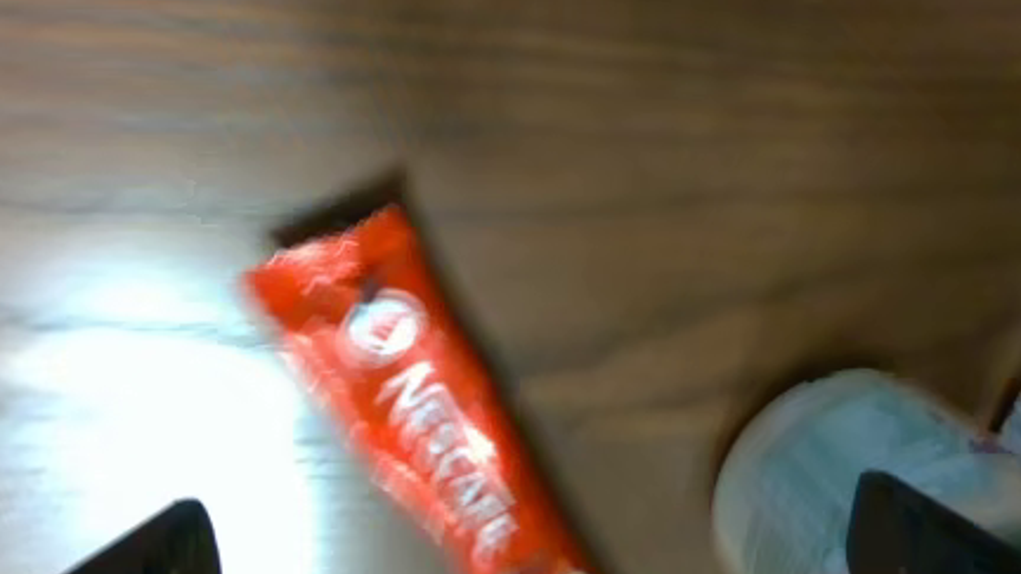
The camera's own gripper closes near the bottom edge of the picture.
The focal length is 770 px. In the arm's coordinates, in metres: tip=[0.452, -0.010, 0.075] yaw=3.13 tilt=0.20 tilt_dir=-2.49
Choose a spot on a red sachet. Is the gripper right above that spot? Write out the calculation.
Red sachet: at (450, 449)
Spot straight below the gripper: (460, 325)
Offset right in the image: about -0.003 m
Offset up in the image: about -0.026 m
Image right, in the arm's axes = (cos(yaw), sin(yaw)) = (cos(3.13), sin(3.13)) = (-1.000, 0.012)
Image up, in the arm's axes = (-sin(yaw), cos(yaw)) = (-0.012, -1.000)
Move = offset right * image right + offset up * image up = -0.003 * (-1.000, 0.012) + (-0.026) * (-0.012, -1.000) = (0.003, 0.026) m
Target = tip + move = (0.452, -0.010) + (0.003, 0.026) = (0.455, 0.016) m
Length of the move = sqrt(0.003^2 + 0.026^2) = 0.026 m
Lined up (within 0.02 m)? 0.026 >= 0.02, so no
